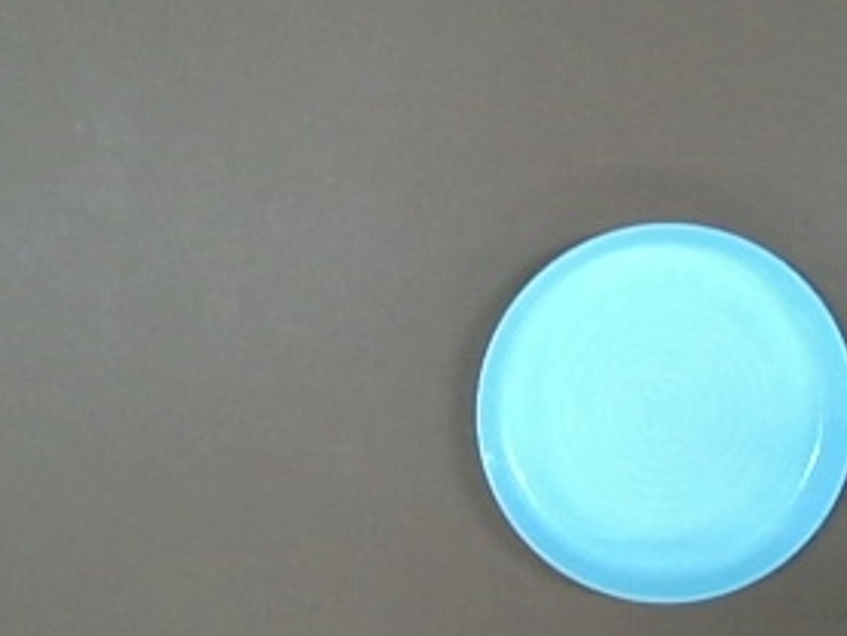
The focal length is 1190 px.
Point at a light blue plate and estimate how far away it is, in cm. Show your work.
Location: (671, 380)
Edges: (666, 224), (666, 600)
Size in the image = 600 - 224 = 376 px
Actual size ≈ 18.6 cm
Distance = focal length × actual size / size in the image = 1190 × 18.6 / 376 = 58.9 cm
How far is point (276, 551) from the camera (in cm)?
60.5
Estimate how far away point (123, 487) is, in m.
0.60
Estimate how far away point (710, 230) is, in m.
0.57
